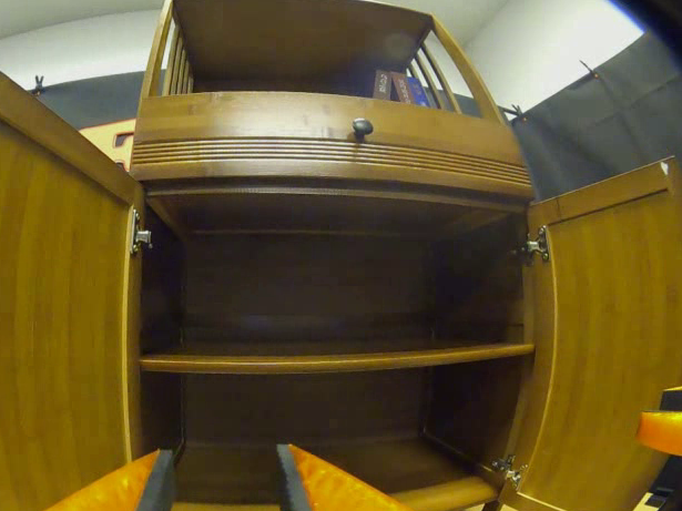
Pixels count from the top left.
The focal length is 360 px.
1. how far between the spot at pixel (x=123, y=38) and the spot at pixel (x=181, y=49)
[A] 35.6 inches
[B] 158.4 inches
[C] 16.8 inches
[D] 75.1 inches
A
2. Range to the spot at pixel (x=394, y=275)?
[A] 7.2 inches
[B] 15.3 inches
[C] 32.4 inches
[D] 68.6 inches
C
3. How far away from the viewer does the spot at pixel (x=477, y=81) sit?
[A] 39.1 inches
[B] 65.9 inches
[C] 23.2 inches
C
